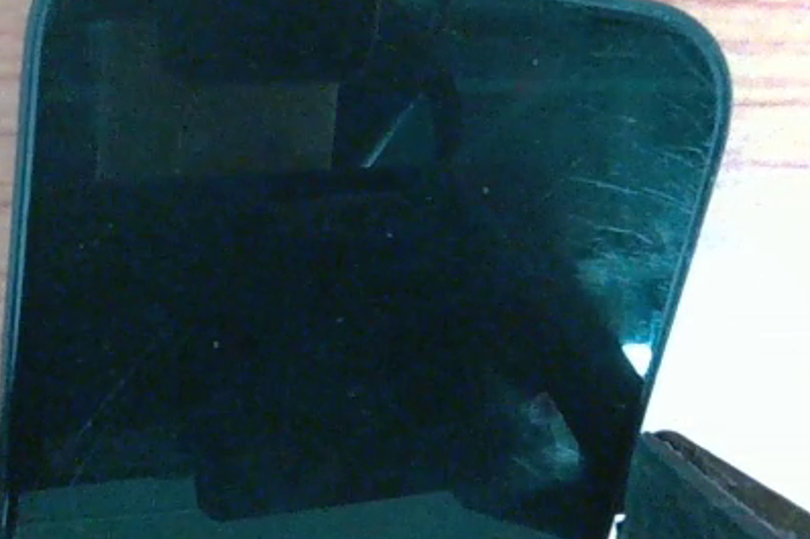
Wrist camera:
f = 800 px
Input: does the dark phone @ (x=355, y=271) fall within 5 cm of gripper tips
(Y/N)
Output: Y.
